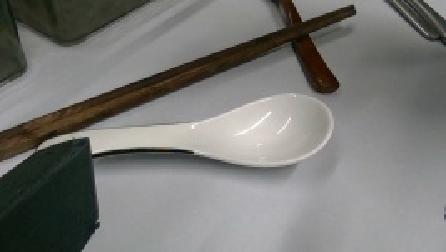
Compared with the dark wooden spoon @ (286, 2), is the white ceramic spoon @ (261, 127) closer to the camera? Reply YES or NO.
YES.
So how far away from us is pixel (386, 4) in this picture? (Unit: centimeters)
31.9 cm.
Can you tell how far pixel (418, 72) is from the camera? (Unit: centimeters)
25.3 cm.
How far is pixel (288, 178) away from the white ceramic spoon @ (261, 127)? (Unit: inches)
1.1 in.
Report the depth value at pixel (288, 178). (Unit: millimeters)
176 mm.
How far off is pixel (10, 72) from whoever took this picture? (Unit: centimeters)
19.3 cm.
